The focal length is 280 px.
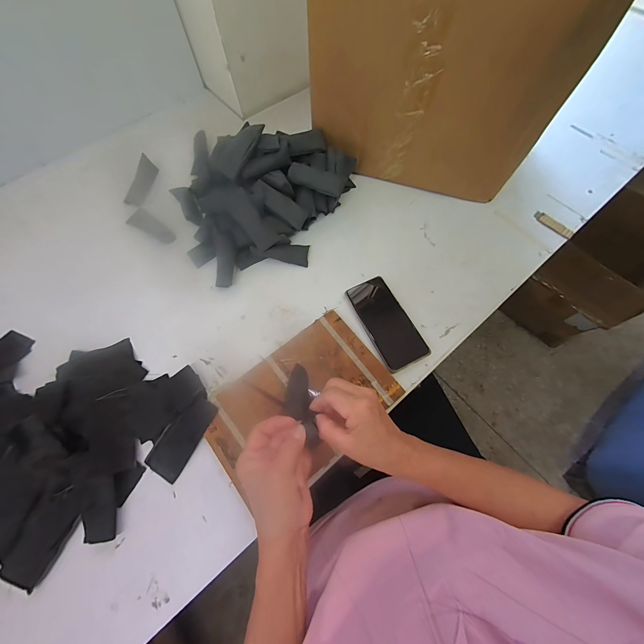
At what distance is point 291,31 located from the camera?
61.6 centimetres

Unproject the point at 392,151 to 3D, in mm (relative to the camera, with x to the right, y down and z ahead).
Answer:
(135, -325, 536)

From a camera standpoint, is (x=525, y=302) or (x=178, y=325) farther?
(x=525, y=302)

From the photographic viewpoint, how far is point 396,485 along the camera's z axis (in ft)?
1.192

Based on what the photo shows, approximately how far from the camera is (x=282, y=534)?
0.814ft

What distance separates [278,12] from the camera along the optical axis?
581mm

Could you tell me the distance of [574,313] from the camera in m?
1.030

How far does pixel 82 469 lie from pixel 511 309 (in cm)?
147.7

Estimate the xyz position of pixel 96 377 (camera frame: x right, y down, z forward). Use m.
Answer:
(-0.352, 0.087, 0.440)

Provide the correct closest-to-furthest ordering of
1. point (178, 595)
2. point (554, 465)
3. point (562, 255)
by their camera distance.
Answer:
point (178, 595) < point (562, 255) < point (554, 465)

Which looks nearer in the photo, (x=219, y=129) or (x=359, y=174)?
(x=359, y=174)

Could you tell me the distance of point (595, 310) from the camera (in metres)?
0.968

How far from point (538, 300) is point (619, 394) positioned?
49.5cm

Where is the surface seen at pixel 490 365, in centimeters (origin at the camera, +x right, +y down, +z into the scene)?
(73.1, 18.8, 122.0)

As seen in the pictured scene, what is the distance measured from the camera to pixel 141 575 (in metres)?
0.364

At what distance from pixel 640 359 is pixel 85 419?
5.896ft

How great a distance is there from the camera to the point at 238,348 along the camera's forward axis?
47.5 centimetres

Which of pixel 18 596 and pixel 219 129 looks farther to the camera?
pixel 219 129

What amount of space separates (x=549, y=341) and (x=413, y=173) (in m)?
1.110

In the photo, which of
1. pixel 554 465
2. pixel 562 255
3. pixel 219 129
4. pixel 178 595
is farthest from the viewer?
pixel 554 465

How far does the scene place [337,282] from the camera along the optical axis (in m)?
0.519

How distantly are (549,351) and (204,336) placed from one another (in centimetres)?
141.6

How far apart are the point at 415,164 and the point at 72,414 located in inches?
27.71
